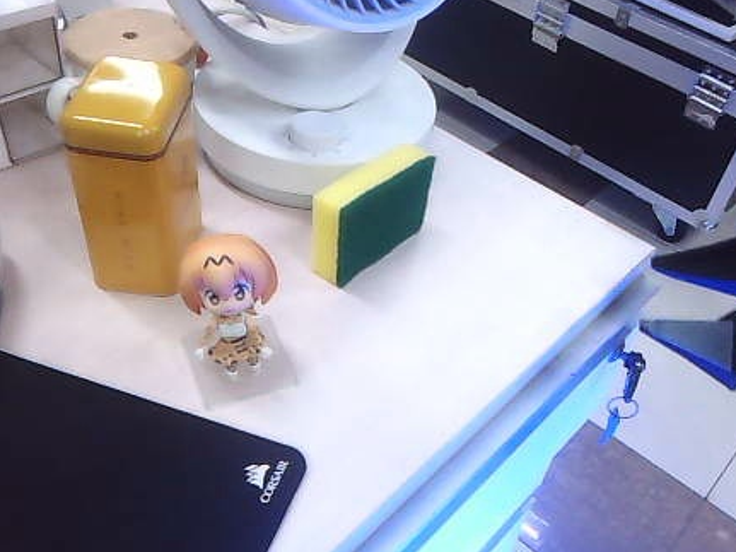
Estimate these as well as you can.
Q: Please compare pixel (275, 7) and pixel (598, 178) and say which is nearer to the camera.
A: Pixel (275, 7)
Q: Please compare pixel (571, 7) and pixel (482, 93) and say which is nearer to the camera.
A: Pixel (571, 7)
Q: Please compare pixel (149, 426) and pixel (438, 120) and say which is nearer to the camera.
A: Pixel (149, 426)
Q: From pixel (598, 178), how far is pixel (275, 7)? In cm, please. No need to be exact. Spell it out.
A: One hundred sixty centimetres
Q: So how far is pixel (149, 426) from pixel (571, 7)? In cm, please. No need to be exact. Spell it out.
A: One hundred fifty-two centimetres
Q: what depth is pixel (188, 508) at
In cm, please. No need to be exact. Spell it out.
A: Forty-two centimetres
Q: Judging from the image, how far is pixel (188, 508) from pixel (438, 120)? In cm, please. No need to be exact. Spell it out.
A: One hundred seventy-nine centimetres
